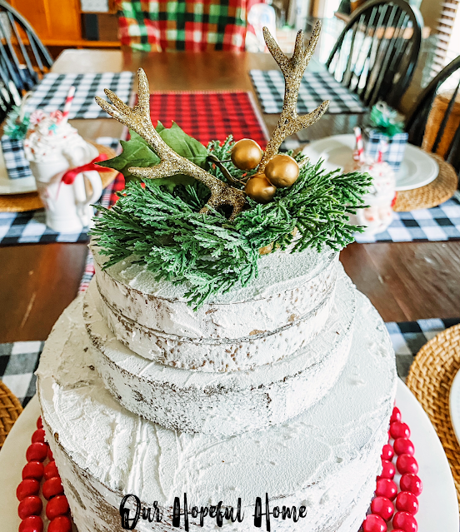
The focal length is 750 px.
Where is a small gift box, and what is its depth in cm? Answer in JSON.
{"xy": [385, 134], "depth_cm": 137.3}
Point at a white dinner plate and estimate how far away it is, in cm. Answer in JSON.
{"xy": [343, 158], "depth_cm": 141.7}
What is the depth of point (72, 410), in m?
0.905
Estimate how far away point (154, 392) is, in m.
0.862
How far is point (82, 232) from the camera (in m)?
1.294
